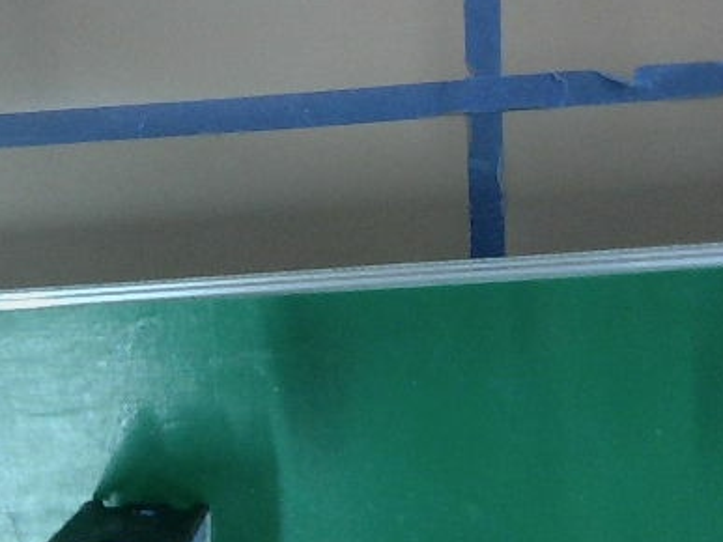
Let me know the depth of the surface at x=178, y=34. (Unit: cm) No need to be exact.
25
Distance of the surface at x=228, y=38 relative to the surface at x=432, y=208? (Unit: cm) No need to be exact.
8
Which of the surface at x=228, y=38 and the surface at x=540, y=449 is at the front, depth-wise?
surface at x=540, y=449
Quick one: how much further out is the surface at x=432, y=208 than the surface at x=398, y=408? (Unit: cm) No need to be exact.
6
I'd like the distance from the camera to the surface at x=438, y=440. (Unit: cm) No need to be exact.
20
